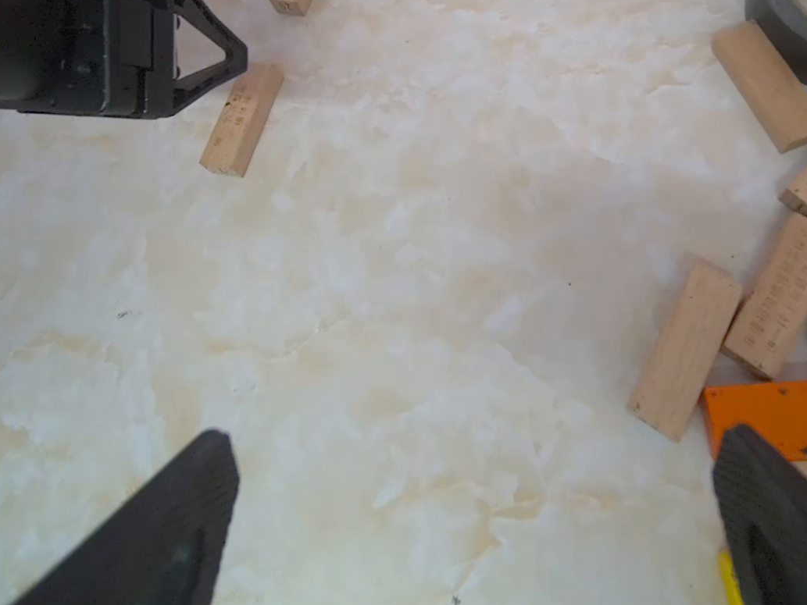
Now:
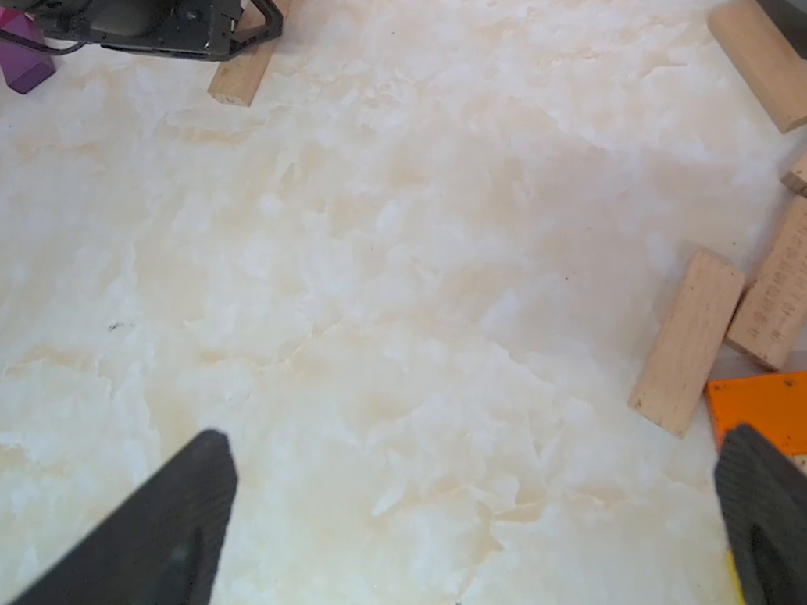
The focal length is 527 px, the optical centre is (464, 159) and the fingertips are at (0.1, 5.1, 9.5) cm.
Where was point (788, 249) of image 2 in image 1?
[784, 263]
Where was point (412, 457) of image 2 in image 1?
[414, 452]
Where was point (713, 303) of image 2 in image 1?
[711, 312]
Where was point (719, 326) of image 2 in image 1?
[717, 335]
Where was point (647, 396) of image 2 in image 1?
[645, 400]
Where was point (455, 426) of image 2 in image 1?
[456, 423]
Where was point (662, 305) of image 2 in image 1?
[662, 313]
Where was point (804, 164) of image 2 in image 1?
[801, 183]
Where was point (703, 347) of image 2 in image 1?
[700, 355]
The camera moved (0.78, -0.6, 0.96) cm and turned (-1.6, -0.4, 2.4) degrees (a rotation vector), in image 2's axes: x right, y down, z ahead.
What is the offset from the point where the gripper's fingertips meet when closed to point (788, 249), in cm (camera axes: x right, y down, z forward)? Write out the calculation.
In image 1: (784, 263)
Lens distortion: small, but non-square pixels can throw off triangulation
Depth: about 24.8 cm
Right of the camera: about 15.3 cm
Down from the camera: about 4.0 cm
Offset = (right, down, depth) - fingertips = (15.3, 4.0, 24.8) - (0.1, 5.1, 9.5) = (15.2, -1.1, 15.3) cm
Would closing now pinch that exact spot? no
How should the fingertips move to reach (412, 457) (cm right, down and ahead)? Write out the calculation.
In image 1: (414, 452)
Lens distortion: small
Corrected for the turn = (414, 452) rotated by (1.6, 0.4, -2.4) degrees = (430, 435)
Parallax in y = 435 - 457 = -22 px
Pixels from centre = 435 - 159 = 276 px
Depth = (focal length * move down - pixels from centre * move ahead) / parallax = (527 * (-0.6) - 276 * 0.96) / (-22) = (-316.2 - 264.96) / (-22) = -581.16 / (-22) = 26.4 cm
Right of the camera: about -2.6 cm
Down from the camera: about 14.0 cm
Offset = (right, down, depth) - fingertips = (-2.6, 14.0, 26.4) - (0.1, 5.1, 9.5) = (-2.7, 8.9, 16.9) cm
Would closing now pinch that exact spot? no
